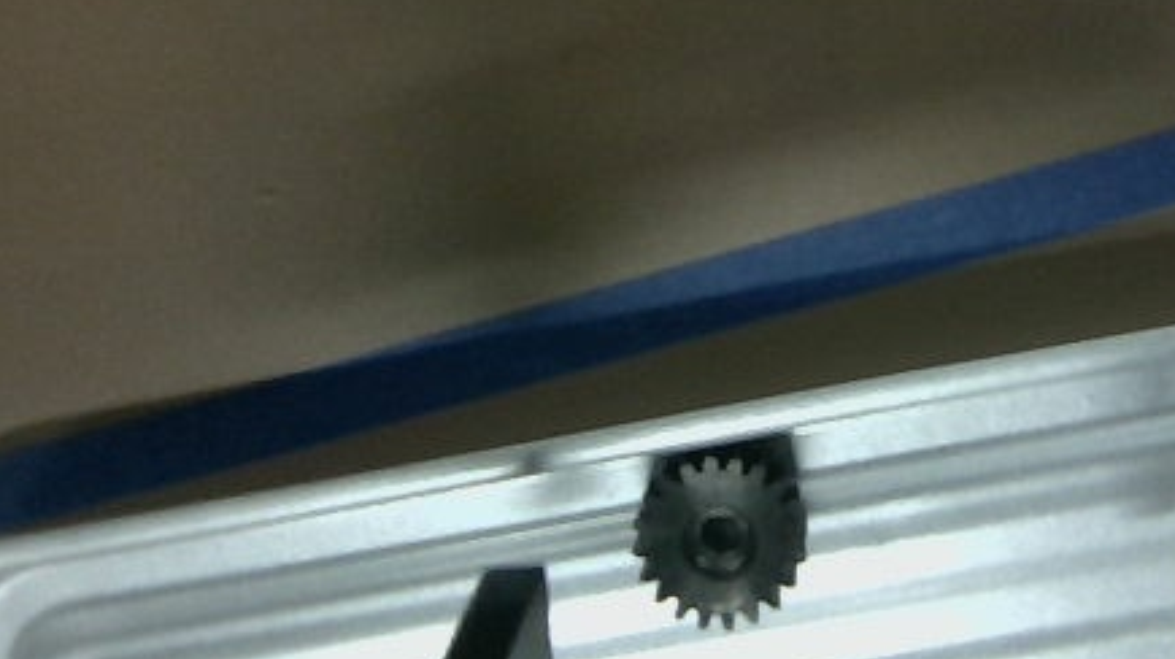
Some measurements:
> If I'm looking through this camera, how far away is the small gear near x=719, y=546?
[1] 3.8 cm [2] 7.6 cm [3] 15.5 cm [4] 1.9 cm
[3] 15.5 cm
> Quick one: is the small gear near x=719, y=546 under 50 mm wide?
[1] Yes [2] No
[1] Yes
